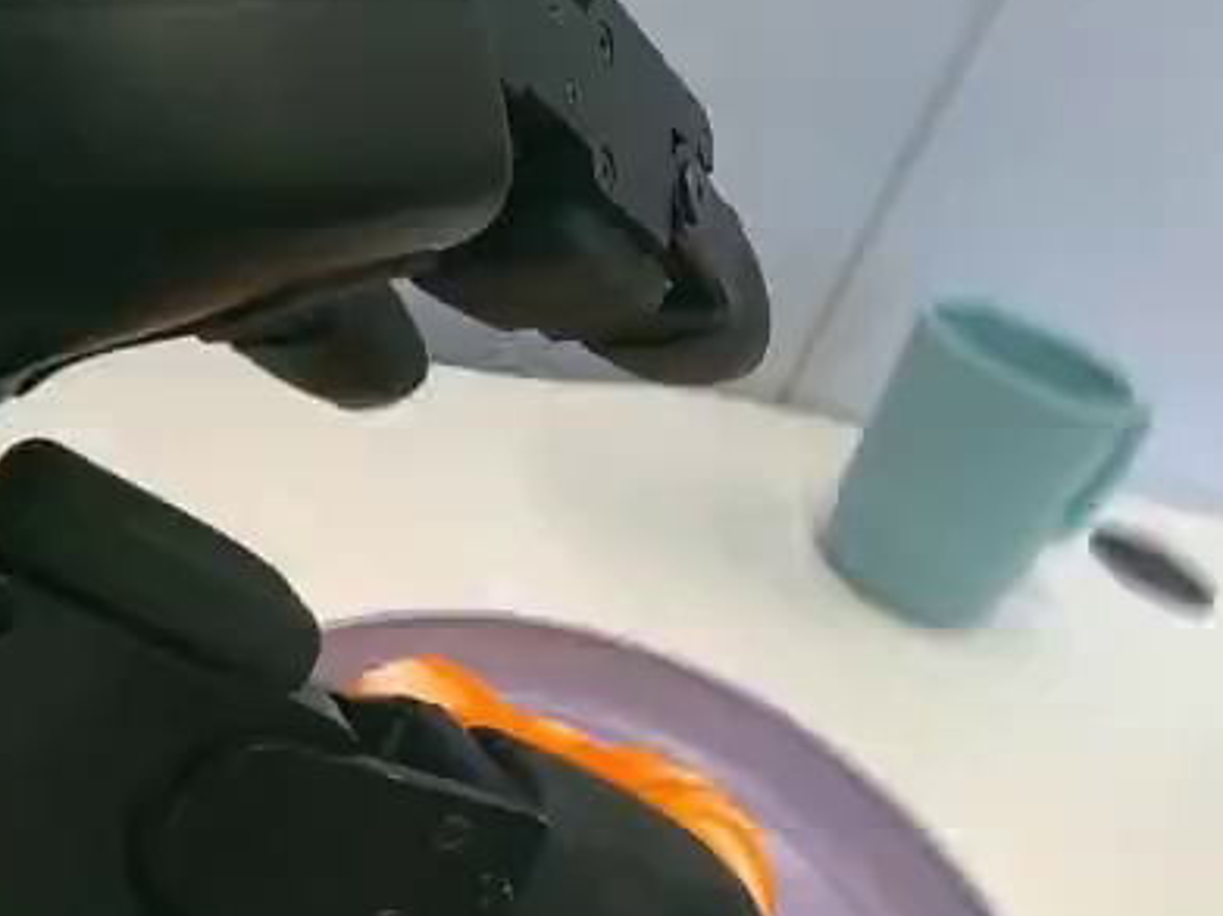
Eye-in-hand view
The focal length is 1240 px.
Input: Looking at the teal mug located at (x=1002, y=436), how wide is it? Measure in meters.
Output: 0.084 m or so.
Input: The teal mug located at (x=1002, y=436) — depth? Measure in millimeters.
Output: Looks like 382 mm.
